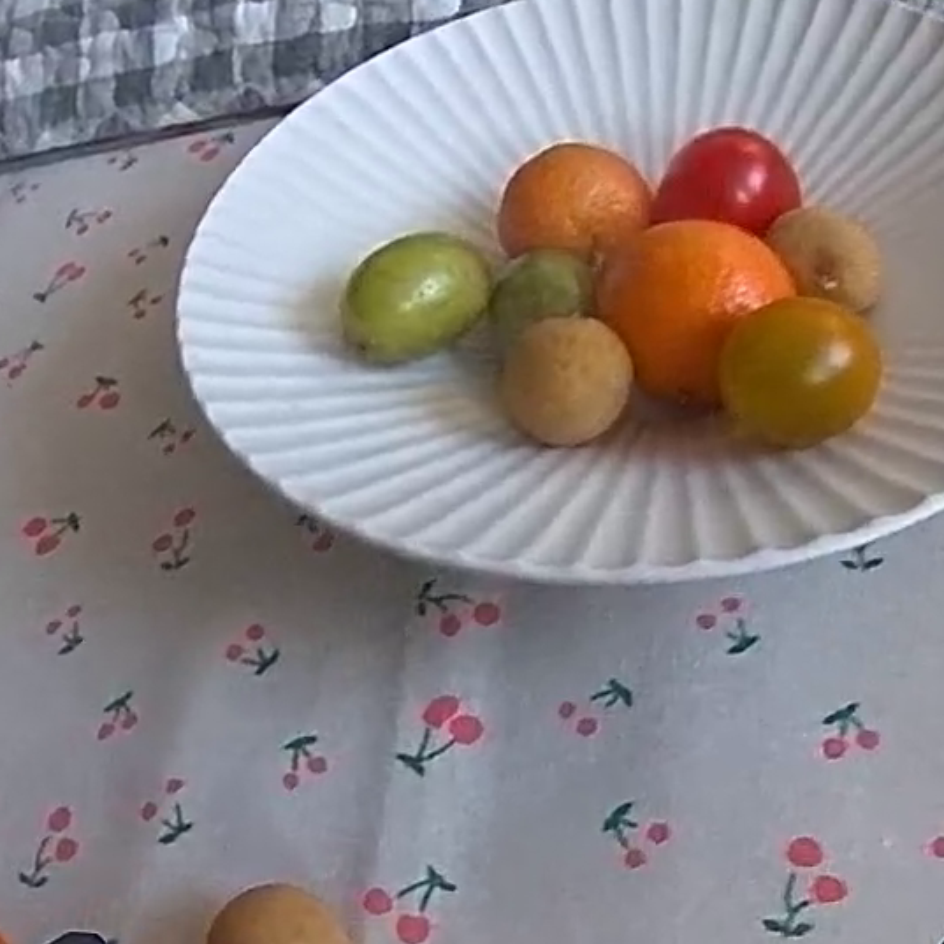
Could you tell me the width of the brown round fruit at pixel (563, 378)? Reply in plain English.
1 inch or so.
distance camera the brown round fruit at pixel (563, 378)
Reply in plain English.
Estimated at 10 inches.
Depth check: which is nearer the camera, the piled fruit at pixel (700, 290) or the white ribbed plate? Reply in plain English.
The piled fruit.
